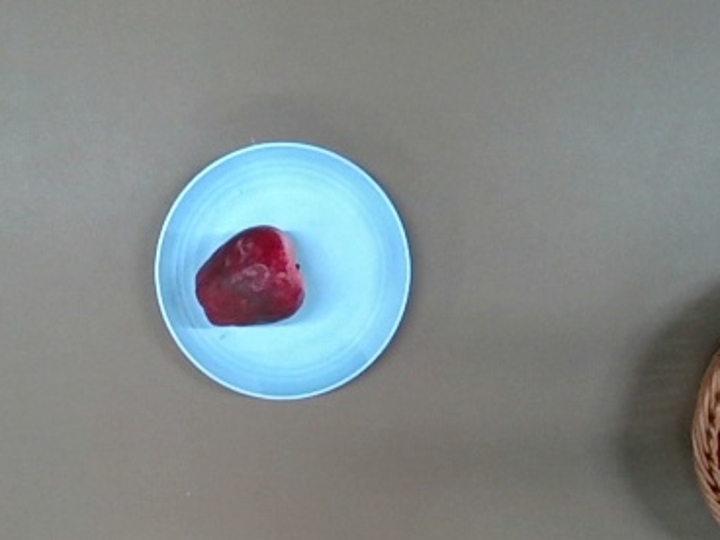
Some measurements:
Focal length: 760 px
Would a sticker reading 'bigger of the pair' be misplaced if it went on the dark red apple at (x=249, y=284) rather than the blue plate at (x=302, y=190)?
Yes.
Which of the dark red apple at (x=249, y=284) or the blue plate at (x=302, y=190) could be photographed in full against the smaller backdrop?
The dark red apple.
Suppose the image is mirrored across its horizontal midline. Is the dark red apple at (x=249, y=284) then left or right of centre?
Left.
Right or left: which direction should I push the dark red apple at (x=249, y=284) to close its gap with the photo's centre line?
Right.
